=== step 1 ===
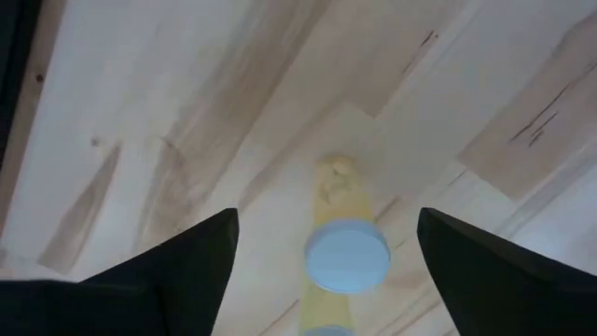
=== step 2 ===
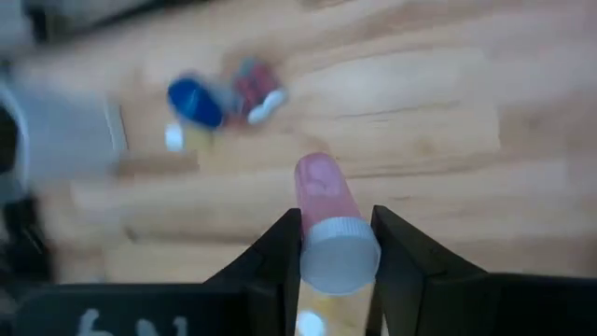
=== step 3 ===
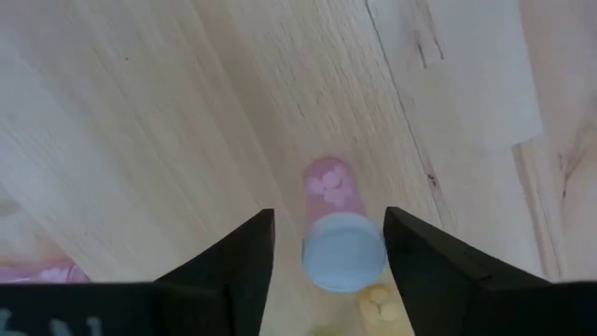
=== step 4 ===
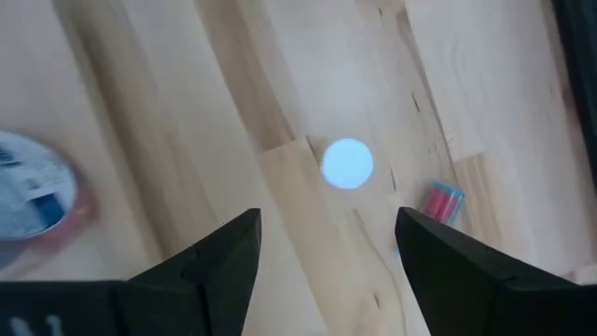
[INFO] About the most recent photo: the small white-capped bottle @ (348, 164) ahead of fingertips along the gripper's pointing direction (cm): 5.0
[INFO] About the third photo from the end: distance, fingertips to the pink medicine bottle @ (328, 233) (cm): 2.2
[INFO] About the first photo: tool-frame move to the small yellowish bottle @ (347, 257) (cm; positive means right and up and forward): [0.4, -0.3, -1.7]
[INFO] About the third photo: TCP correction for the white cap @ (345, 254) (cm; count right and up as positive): [0.4, -0.4]
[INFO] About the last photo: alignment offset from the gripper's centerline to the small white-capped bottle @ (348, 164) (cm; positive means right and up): [1.3, 0.4]
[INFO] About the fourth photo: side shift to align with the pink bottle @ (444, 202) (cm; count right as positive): 9.0
